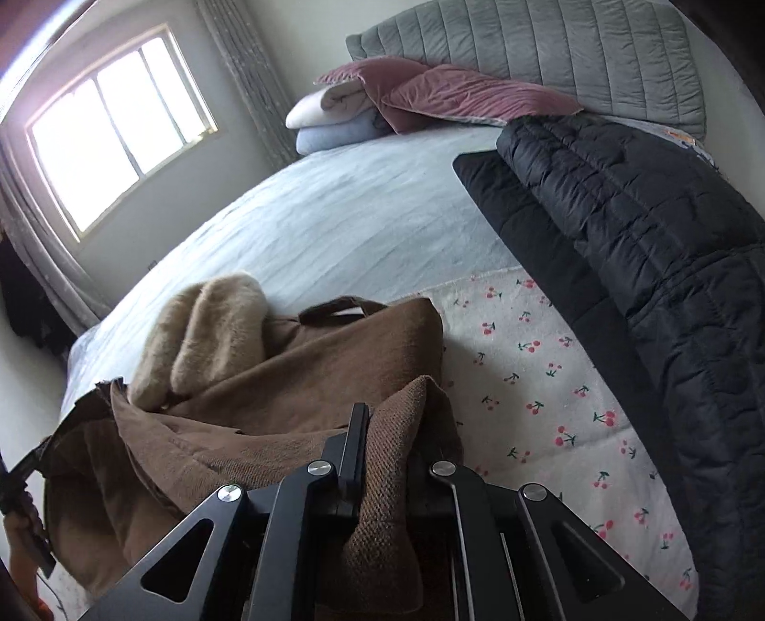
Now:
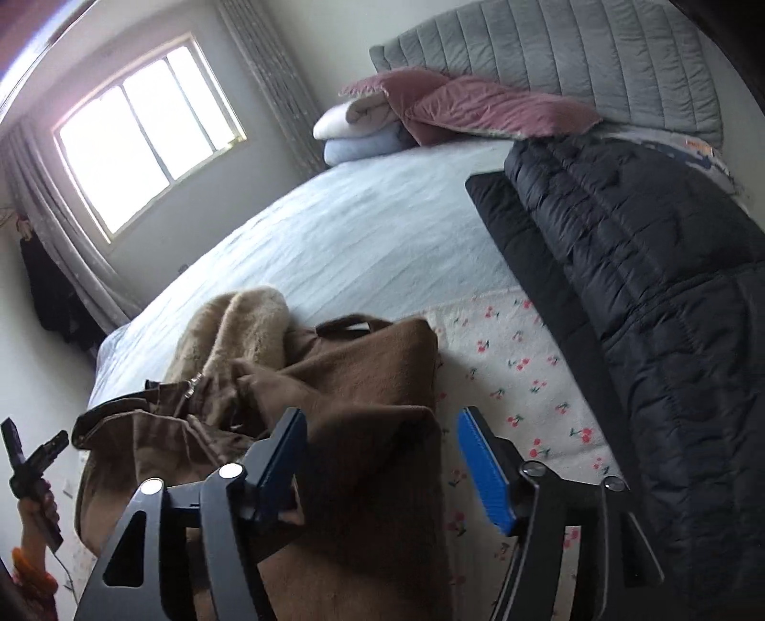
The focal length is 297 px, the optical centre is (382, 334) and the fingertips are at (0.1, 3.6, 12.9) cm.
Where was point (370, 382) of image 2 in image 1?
[369, 367]
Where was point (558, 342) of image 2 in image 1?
[569, 322]
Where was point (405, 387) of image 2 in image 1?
[413, 370]
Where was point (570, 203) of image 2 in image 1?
[577, 178]
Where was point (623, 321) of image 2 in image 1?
[650, 296]
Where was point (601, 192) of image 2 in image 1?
[609, 168]
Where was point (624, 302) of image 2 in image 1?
[649, 276]
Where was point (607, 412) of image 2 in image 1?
[631, 393]
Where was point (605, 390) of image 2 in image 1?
[628, 370]
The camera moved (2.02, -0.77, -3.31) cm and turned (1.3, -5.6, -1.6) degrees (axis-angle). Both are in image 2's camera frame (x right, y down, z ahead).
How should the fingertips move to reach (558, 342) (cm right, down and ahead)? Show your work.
In image 1: (569, 322)
Lens distortion: too large to triangulate
Estimated depth ≈ 22.2 cm
Right of the camera ≈ 15.1 cm
Down from the camera ≈ 0.7 cm
Offset = (right, down, depth) − fingertips = (15.1, 0.7, 22.2) − (0.1, 3.6, 12.9) = (15.0, -2.9, 9.3) cm
If I closed now, would that point be between the fingertips? no
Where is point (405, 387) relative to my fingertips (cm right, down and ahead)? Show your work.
In image 1: (413, 370)
Lens distortion: small
Without the rotation = (413, 370) rotated by (-1.3, 5.6, 1.6) degrees = (442, 379)
Disparity in x = 442 − 405 = 37 px
Pixels from centre = 442 − 382 = 60 px
Depth = (focal length × move right − pixels from centre × move ahead) / disparity = (297 × 2.02 − 60 × (-3.31)) / 37 = (599.94 − (-198.6)) / 37 = 798.54 / 37 = 21.6 cm
Right of the camera = (x − centre x) × depth / focal length = (405 − 382) × 21.6 / 297 = 1.7 cm
Down from the camera = (y − centre y) × depth / focal length = (387 − 334) × 21.6 / 297 = 3.9 cm
Offset = (right, down, depth) − fingertips = (1.7, 3.9, 21.6) − (0.1, 3.6, 12.9) = (1.6, 0.3, 8.7) cm
If I closed now, would that point be between the fingertips? no
